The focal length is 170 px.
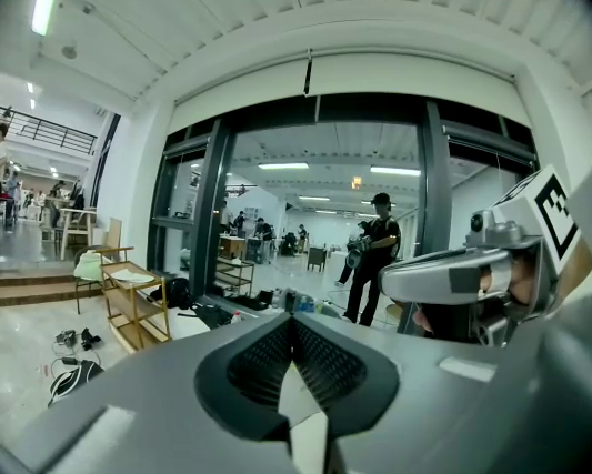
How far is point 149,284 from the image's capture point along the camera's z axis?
0.849 m

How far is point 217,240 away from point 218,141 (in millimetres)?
877

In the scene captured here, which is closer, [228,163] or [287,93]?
[287,93]

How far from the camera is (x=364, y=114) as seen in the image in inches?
42.78

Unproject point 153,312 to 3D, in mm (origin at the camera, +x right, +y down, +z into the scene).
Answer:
(-955, 512, 875)

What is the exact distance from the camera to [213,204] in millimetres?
1349

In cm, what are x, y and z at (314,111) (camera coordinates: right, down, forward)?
(15.7, -105.3, 120.3)

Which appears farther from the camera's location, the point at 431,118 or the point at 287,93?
the point at 287,93

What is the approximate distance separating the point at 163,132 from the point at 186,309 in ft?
6.347

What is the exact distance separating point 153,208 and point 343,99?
2215 mm

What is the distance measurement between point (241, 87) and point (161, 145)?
1166 mm

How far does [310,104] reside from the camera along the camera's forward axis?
120.7cm

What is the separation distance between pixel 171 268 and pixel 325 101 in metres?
2.395

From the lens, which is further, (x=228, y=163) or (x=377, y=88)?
(x=228, y=163)

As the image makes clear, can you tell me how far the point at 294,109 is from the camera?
1.253 m

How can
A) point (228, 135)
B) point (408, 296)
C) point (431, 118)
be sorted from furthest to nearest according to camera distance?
point (228, 135) > point (431, 118) > point (408, 296)

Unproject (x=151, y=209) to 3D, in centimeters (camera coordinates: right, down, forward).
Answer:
(-163.8, -31.1, 154.7)

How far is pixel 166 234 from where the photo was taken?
5.607ft

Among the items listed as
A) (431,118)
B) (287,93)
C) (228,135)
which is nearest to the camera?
(431,118)

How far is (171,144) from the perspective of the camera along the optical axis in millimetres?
1544

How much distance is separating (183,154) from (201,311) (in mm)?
1569

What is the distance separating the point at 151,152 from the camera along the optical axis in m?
1.401

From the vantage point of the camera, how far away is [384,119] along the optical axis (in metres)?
1.040
